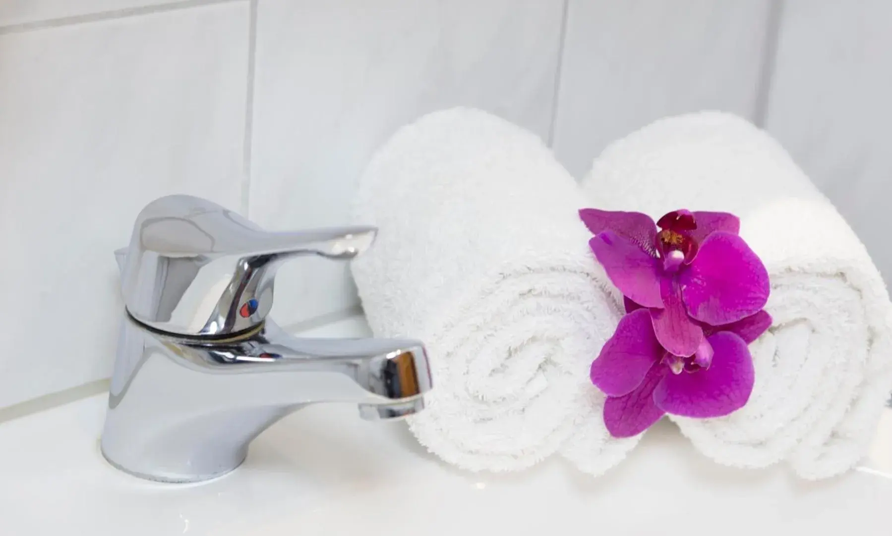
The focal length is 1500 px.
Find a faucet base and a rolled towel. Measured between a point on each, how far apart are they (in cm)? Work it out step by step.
Faucet base: pixel (172, 477), depth: about 58.2 cm
Rolled towel: pixel (486, 288), depth: about 58.2 cm
Gap across the image: about 14.2 cm
Depth gap = 58.2 - 58.2 = 0.0 cm
Total distance = sqrt(gap across the image^2 + depth gap^2) = sqrt(14.2^2 + 0.0^2) = 14.2 cm
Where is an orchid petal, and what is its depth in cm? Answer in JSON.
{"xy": [711, 383], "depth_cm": 59.8}
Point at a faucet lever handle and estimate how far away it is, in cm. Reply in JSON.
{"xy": [214, 265], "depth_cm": 53.6}
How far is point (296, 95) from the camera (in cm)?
64.5
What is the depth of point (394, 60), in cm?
68.3
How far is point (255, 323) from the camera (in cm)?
55.2
